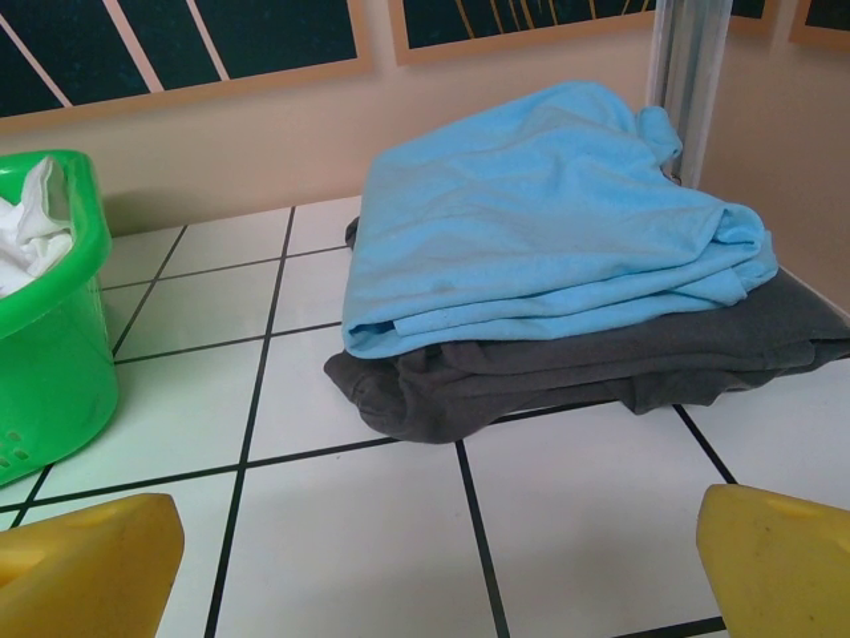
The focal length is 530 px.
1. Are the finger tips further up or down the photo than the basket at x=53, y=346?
Down
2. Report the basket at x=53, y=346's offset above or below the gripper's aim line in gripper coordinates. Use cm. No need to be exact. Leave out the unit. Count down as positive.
4
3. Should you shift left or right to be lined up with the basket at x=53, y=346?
left
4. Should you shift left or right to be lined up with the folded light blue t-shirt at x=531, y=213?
right
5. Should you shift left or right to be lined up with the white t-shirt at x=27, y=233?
left
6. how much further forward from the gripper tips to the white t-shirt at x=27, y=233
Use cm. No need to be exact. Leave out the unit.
24
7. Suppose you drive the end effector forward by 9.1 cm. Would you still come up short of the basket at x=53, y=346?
Yes
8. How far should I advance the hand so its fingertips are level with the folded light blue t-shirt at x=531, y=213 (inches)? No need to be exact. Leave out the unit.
8
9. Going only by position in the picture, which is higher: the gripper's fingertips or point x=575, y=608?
The gripper's fingertips
